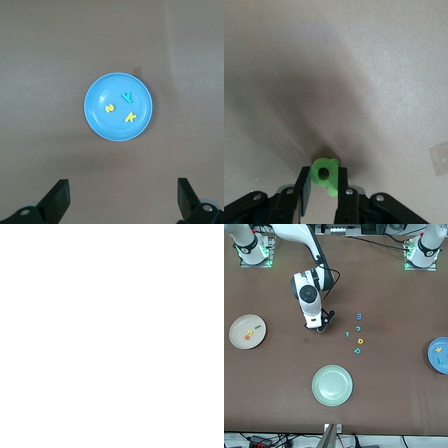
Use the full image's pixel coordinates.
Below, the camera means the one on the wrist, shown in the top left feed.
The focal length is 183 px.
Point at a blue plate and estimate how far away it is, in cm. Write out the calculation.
Location: (98, 127)
Edges: (118, 72), (118, 141)
Span in the image = 141 - 72 = 69 px
True span: about 19.9 cm
Distance = focal length * true span / span in the image = 183 * 19.9 / 69 = 52.8 cm
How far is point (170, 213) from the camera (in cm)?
56.8
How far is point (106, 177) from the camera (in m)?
0.571
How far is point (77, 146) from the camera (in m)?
0.569
